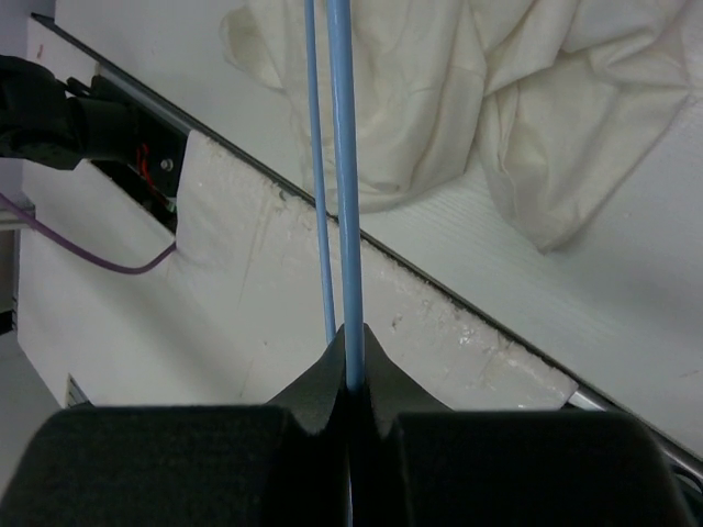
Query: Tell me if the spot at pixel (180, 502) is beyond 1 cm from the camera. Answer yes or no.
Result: yes
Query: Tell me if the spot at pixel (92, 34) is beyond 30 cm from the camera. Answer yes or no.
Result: yes
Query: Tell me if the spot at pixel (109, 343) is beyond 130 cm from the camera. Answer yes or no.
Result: no
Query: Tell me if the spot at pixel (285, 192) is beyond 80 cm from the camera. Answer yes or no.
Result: no
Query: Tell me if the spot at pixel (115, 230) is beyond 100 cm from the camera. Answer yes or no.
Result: no
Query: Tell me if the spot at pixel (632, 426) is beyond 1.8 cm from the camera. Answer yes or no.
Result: yes
